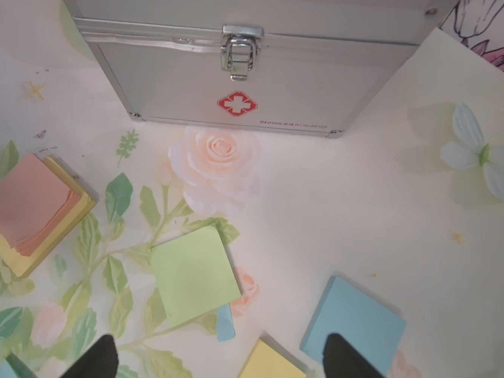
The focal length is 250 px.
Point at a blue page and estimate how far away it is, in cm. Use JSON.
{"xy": [350, 315], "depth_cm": 25.4}
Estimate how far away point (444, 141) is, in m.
0.307
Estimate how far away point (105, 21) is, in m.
0.193
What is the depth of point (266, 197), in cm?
29.0
